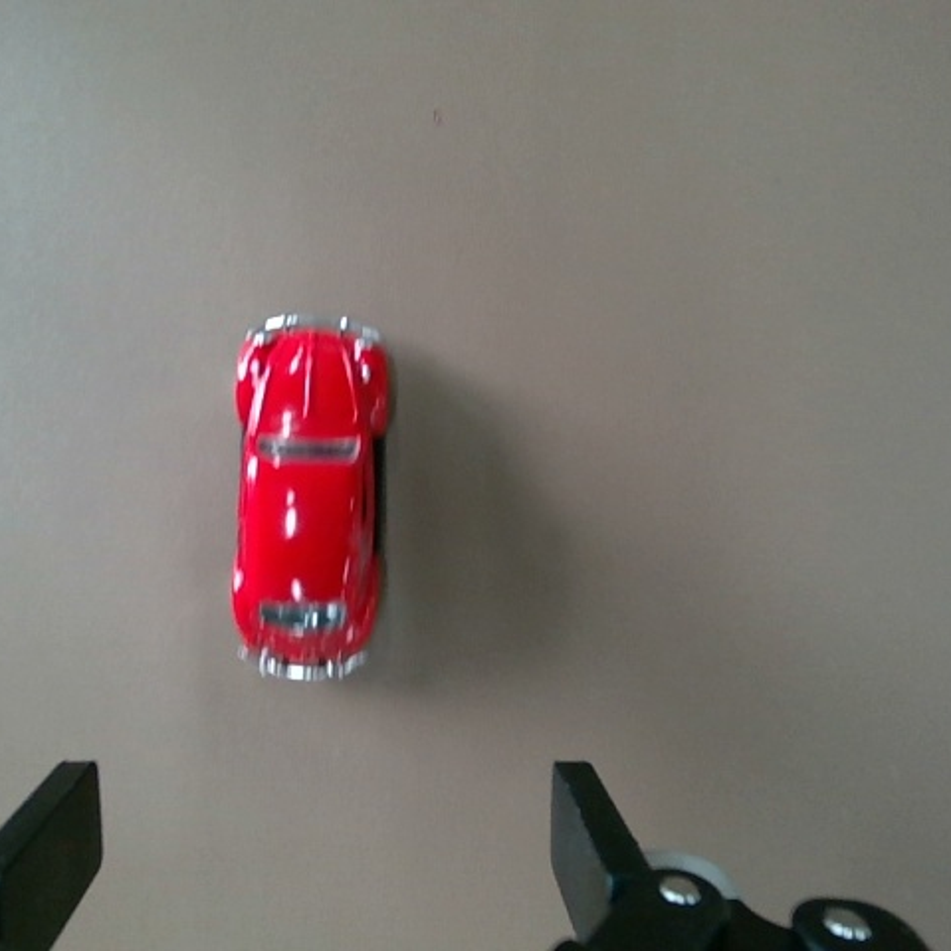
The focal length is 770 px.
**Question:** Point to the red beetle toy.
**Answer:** (308, 496)

